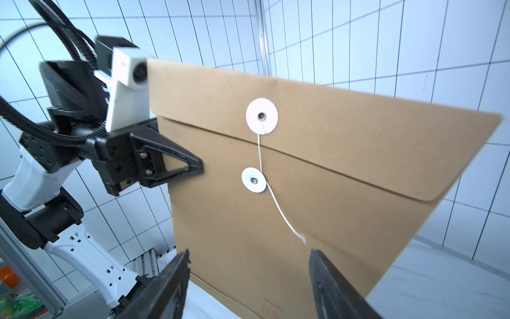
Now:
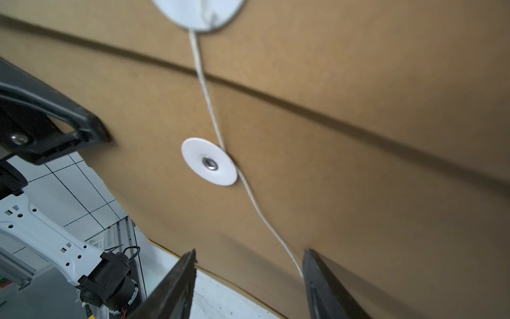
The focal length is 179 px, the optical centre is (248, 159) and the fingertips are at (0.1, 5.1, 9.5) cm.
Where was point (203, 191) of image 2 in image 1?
[245, 200]
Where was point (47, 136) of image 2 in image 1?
[161, 171]
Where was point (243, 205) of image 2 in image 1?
[268, 205]
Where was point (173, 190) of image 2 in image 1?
[224, 203]
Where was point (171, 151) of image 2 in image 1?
[234, 176]
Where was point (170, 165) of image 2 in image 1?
[231, 184]
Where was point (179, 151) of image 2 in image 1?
[240, 174]
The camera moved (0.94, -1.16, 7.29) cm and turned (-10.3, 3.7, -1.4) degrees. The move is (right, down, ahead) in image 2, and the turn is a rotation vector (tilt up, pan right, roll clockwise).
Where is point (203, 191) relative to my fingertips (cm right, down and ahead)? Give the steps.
In image 1: (245, 200)
Lens distortion: small
Corrected for the turn = (245, 200) rotated by (10.3, -3.7, 1.4) degrees = (233, 167)
Disparity in x = 233 - 203 = 30 px
Pixels from centre = 233 - 248 = -15 px
Depth = (focal length * move right - pixels from centre * move ahead) / disparity = (179 * 0.94 - (-15) * 7.29) / 30 = (168.26 - (-109.35)) / 30 = 277.61 / 30 = 9.3 cm
Right of the camera = (x - centre x) * depth / focal length = (203 - 248) * 9.3 / 179 = -2.3 cm
Down from the camera = (y - centre y) * depth / focal length = (191 - 159) * 9.3 / 179 = 1.7 cm
From the fingertips = (right, down, depth) - fingertips = (-2.3, 1.7, 9.3) - (0.1, 5.1, 9.5) = (-2.4, -3.4, -0.2) cm
Would closing now pinch that exact spot? no
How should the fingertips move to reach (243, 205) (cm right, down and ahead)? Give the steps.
In image 1: (268, 205)
Lens distortion: small
Corrected for the turn = (268, 205) rotated by (10.3, -3.7, 1.4) degrees = (255, 172)
Disparity in y = 172 - 205 = -33 px
Pixels from centre = 172 - 159 = 13 px
Depth = (focal length * move down - pixels from centre * move ahead) / disparity = (179 * (-1.16) - 13 * 7.29) / (-33) = (-207.64 - 94.77) / (-33) = -302.41 / (-33) = 9.2 cm
Right of the camera ≈ -0.2 cm
Down from the camera ≈ 2.2 cm
From the fingertips = (right, down, depth) - fingertips = (-0.2, 2.2, 9.2) - (0.1, 5.1, 9.5) = (-0.3, -2.9, -0.3) cm
Would closing now pinch that exact spot? no
